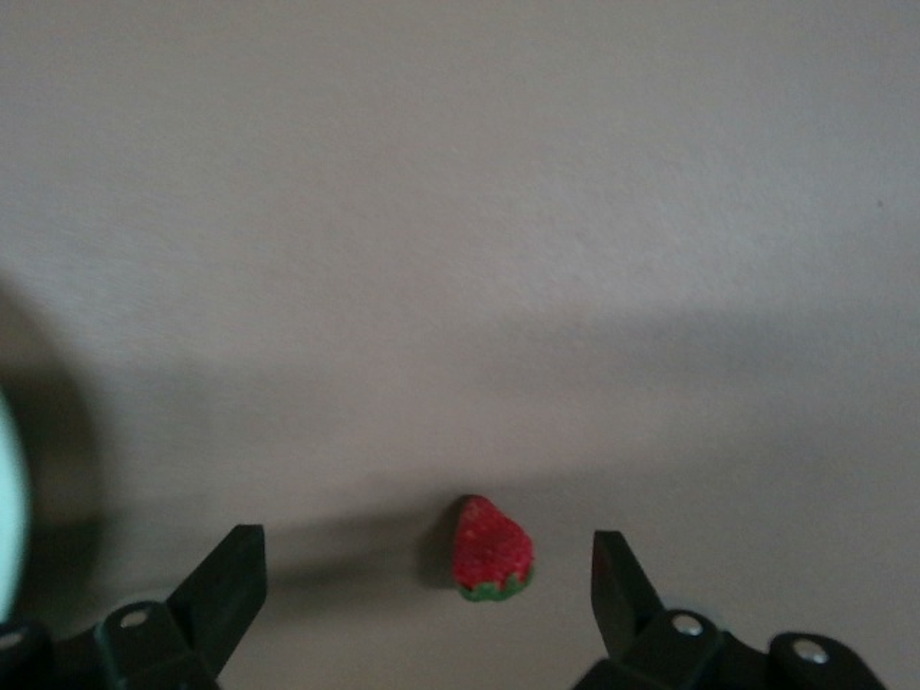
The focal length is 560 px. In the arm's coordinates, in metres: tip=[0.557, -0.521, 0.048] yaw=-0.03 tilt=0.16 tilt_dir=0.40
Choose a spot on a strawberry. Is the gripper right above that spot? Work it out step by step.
Strawberry: at (493, 552)
Spot straight below the gripper: (418, 509)
Gap right in the image ≈ 0.024 m
Gap up in the image ≈ -0.009 m
Image right, in the arm's axes = (cos(yaw), sin(yaw)) = (cos(-0.03), sin(-0.03)) = (1.000, -0.030)
Image up, in the arm's axes = (-sin(yaw), cos(yaw)) = (0.030, 1.000)
Move = gap right * image right + gap up * image up = 0.024 * (1.000, -0.030) + (-0.009) * (0.030, 1.000) = (0.024, -0.010) m
Target = tip + move = (0.557, -0.521) + (0.024, -0.010) = (0.581, -0.531) m
Length of the move = sqrt(0.024^2 + (-0.010)^2) = 0.026 m
Lined up (within 0.02 m)? 0.026 >= 0.02, so no
